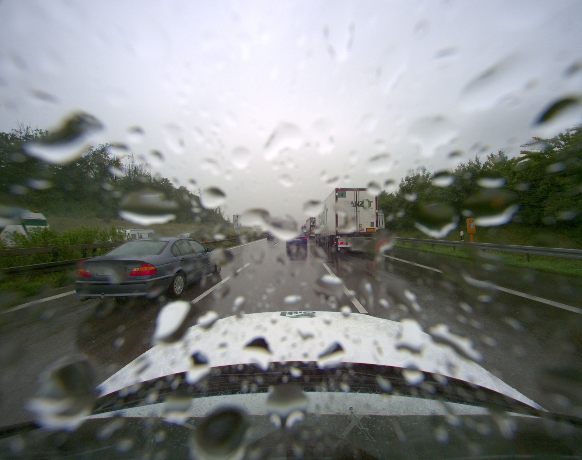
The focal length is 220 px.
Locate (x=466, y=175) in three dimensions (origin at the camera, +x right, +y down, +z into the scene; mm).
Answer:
(13179, -4056, 16723)

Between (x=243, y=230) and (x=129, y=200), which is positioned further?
(x=129, y=200)

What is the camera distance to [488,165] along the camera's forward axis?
56.1 feet

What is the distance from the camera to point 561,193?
10.8 m

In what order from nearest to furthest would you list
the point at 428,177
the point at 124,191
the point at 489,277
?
the point at 489,277 < the point at 428,177 < the point at 124,191

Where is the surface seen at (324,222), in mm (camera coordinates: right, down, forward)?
(1826, -393, 13435)

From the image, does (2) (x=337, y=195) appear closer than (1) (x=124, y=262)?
No

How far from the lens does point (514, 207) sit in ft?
44.2

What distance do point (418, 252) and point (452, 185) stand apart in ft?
26.0

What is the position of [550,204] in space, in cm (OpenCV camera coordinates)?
(1312, -121, 1119)

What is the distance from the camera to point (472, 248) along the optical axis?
1202 centimetres

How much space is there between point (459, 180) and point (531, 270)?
11.9 meters

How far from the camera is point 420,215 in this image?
73.3 feet

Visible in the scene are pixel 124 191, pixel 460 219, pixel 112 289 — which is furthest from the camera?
pixel 124 191

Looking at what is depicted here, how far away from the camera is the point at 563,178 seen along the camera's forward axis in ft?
32.0

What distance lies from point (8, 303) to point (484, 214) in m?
22.9

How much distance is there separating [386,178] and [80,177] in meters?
96.2

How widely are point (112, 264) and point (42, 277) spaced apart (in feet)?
20.5

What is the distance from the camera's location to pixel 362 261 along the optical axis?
29119 mm

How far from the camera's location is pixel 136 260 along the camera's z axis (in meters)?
4.03

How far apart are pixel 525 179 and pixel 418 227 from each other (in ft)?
37.3

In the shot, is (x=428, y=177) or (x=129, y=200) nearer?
(x=428, y=177)

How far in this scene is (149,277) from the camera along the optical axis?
4.05 m
